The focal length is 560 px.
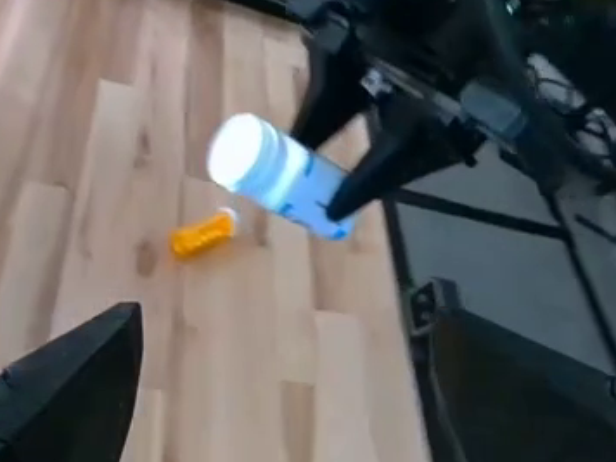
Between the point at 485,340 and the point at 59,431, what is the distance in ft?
0.21

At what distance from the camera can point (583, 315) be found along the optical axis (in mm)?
2072

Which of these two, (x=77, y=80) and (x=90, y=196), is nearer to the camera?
(x=90, y=196)

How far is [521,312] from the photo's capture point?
6.335 feet

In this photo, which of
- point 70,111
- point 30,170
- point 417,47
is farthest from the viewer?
point 70,111

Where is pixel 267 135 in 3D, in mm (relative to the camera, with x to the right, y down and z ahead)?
(-22, -49, 287)

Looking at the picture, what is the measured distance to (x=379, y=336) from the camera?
20.89 inches

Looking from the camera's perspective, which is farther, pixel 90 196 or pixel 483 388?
pixel 90 196

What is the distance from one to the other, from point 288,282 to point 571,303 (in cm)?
183.6

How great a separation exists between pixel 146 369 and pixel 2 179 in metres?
0.20

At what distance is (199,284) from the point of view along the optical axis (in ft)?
1.55

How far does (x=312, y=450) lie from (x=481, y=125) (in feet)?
0.93

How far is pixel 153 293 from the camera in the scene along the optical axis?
44.8 cm

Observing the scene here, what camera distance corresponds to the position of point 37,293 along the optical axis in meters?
0.40

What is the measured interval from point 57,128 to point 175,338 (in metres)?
0.22

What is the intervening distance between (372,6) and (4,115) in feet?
1.15

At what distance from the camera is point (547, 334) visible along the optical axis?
1929mm

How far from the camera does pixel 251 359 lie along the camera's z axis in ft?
1.50

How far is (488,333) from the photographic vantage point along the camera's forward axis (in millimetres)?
94

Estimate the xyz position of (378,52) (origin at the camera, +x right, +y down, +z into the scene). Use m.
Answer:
(0.038, -0.100, 0.320)

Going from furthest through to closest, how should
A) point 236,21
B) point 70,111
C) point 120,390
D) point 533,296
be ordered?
point 533,296 > point 236,21 > point 70,111 > point 120,390

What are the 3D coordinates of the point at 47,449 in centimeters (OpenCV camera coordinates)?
(-3.0, 2.5, 6.2)

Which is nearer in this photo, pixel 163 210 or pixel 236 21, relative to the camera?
pixel 163 210
